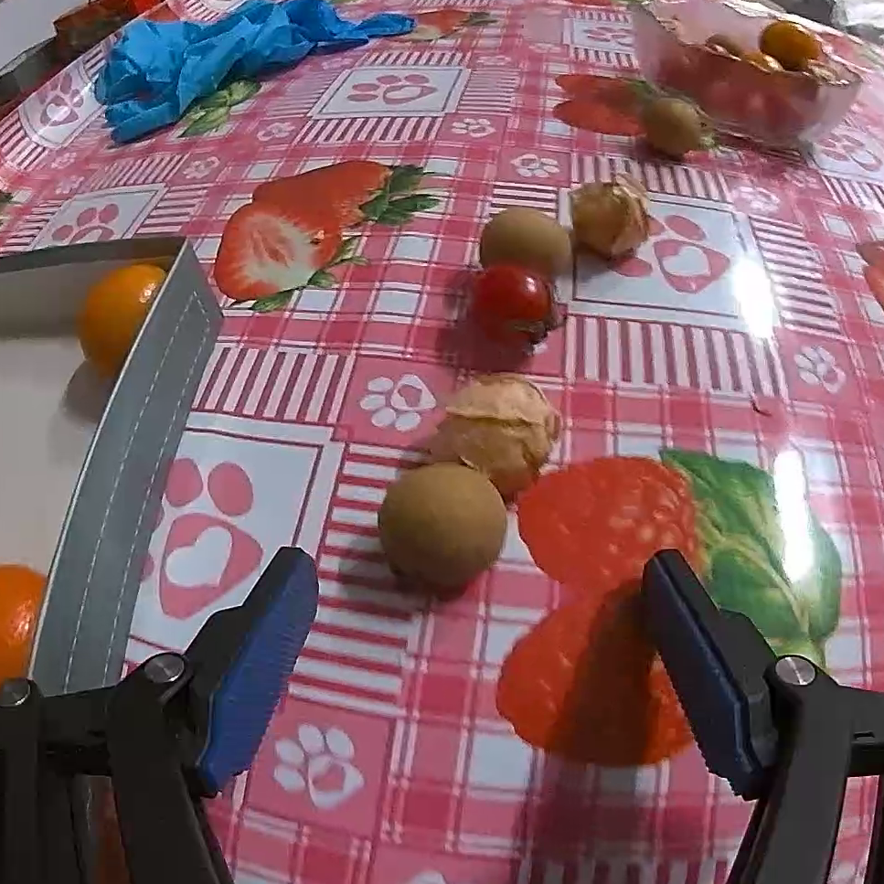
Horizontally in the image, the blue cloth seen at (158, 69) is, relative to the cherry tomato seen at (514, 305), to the left.
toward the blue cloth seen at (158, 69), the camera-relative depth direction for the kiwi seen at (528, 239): farther
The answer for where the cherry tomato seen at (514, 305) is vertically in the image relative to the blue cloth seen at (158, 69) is down.
